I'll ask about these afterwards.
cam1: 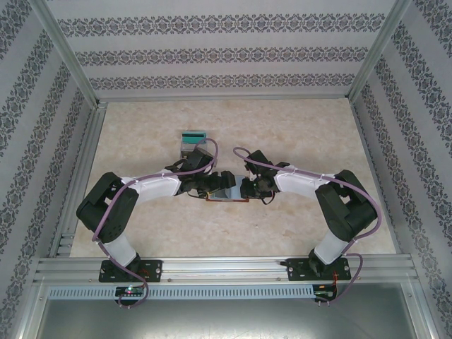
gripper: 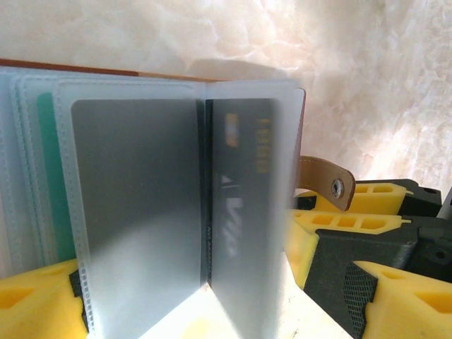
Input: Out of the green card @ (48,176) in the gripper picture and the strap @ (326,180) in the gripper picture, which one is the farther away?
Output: The strap
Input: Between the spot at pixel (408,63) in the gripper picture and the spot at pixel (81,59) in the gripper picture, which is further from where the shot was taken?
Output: The spot at pixel (408,63) in the gripper picture
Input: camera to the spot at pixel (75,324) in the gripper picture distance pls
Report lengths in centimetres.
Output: 8.0 cm
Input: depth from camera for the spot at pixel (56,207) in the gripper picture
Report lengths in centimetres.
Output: 8.7 cm
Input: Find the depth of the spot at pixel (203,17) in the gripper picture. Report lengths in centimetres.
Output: 11.8 cm
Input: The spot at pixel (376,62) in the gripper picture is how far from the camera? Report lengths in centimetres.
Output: 22.0 cm
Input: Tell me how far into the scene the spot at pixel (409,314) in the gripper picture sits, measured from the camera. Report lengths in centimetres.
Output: 6.4 cm
